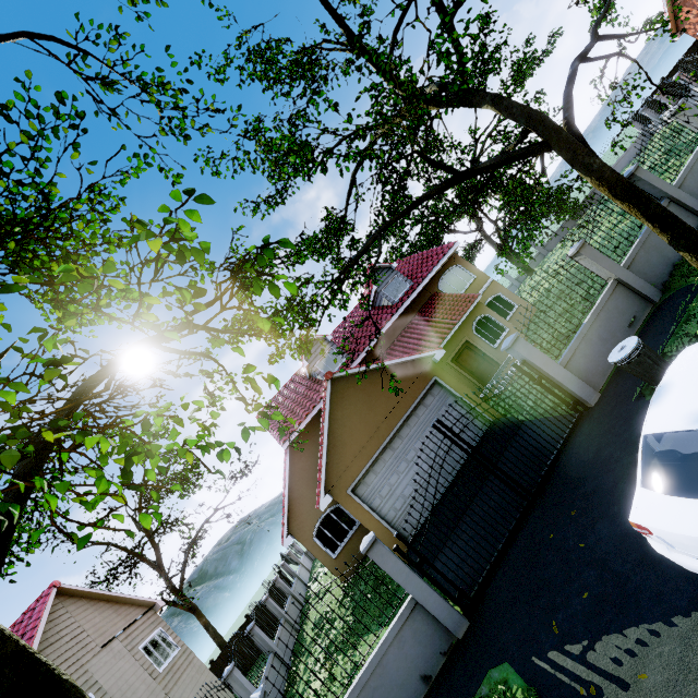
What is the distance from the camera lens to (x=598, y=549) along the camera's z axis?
5.48 meters

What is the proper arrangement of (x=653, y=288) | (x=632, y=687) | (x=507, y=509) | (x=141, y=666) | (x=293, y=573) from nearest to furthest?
(x=632, y=687)
(x=507, y=509)
(x=653, y=288)
(x=141, y=666)
(x=293, y=573)

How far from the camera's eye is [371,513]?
37.4 feet

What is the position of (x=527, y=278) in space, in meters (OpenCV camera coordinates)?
(17.99, -7.10, 35.22)

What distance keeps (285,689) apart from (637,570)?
47.3 ft

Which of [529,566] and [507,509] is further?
[507,509]

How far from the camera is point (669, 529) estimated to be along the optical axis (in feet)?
11.9

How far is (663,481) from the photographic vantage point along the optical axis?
4.07 metres

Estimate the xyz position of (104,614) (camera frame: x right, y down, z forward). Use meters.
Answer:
(-10.40, 11.28, 14.83)

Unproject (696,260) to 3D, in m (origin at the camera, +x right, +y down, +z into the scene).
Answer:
(7.03, -1.80, 7.07)

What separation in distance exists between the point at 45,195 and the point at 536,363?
1026cm

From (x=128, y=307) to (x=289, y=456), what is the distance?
12.8m

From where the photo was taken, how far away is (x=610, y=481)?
624cm

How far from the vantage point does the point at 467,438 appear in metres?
12.4

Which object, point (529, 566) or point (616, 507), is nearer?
point (616, 507)

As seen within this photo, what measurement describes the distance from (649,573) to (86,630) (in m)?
18.6

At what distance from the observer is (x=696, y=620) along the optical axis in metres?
3.83

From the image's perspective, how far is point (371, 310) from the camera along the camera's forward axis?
2230 centimetres

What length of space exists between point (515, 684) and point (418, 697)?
8.19 ft

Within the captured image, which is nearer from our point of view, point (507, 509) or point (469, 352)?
point (507, 509)

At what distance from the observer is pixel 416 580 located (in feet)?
23.1

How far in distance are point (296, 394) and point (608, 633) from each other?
1736 cm

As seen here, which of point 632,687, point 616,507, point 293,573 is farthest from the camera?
point 293,573
